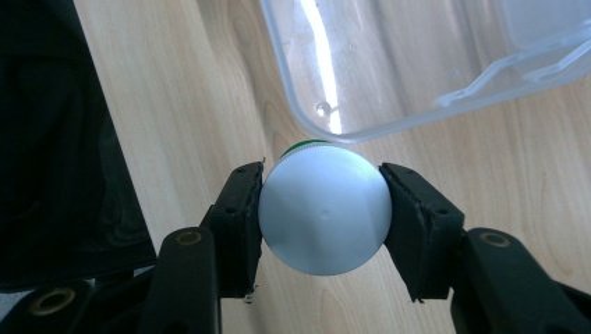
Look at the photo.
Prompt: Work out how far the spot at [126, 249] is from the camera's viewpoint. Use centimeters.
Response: about 38.1 cm

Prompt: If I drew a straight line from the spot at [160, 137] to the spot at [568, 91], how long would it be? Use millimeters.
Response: about 368 mm

